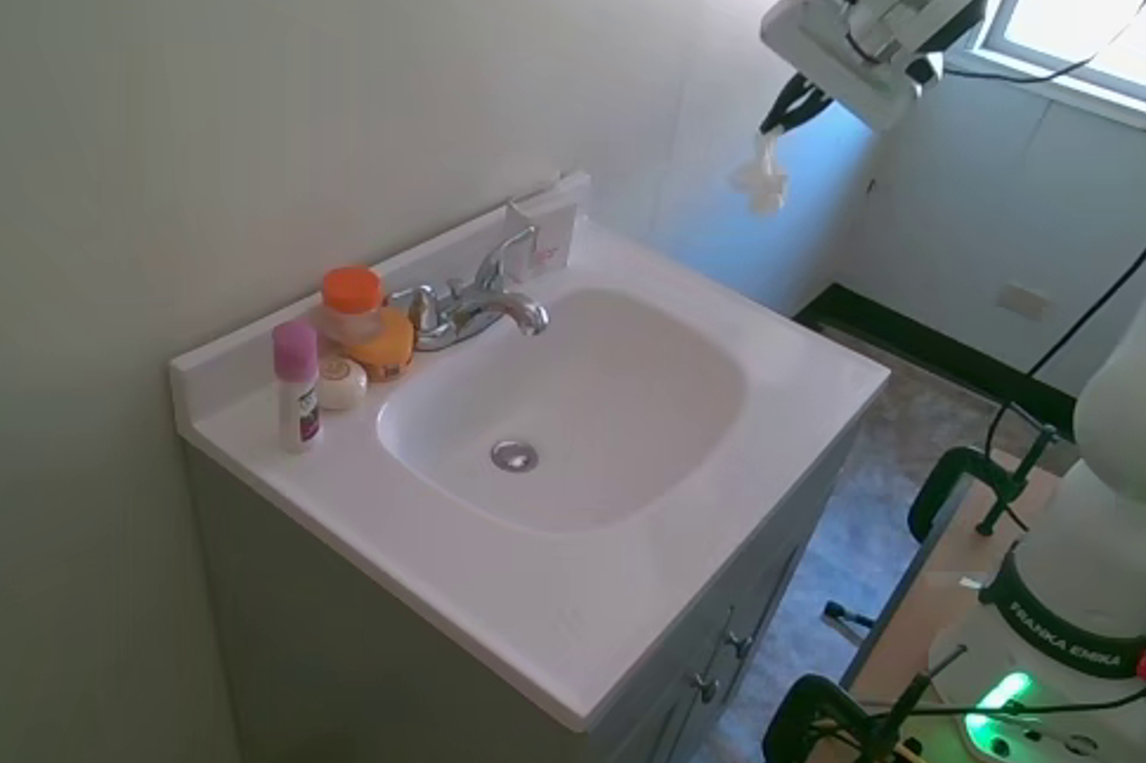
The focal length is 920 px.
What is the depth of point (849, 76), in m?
1.041
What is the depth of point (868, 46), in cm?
98.3
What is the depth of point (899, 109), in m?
1.055
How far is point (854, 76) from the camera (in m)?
1.039
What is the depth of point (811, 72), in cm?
104.7
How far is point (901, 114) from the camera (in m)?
1.057
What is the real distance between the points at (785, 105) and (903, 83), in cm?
13.4
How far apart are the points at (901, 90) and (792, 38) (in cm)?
13.8
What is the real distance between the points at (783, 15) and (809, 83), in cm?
9.2
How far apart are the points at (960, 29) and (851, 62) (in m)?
0.180
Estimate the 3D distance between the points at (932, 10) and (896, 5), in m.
0.032
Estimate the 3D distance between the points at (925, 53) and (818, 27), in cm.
15.7
